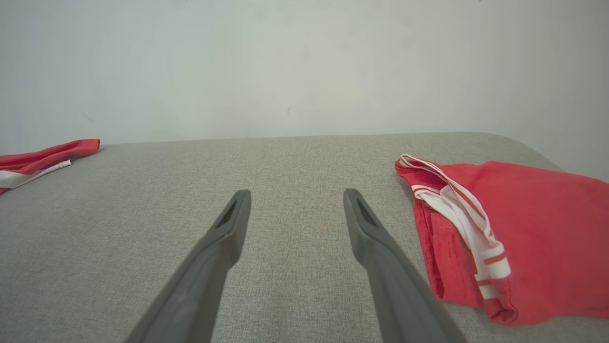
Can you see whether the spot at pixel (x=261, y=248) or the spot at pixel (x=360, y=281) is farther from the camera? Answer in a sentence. The spot at pixel (x=261, y=248) is the farther one.
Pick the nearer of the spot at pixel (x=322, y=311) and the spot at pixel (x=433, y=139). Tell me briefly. the spot at pixel (x=322, y=311)
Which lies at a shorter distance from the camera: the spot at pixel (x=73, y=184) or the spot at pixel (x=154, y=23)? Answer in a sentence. The nearer one is the spot at pixel (x=73, y=184).
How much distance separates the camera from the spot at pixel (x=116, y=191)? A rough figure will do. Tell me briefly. Roughly 298 millimetres.
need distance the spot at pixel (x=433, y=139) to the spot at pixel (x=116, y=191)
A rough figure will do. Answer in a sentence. The distance is about 473 millimetres.
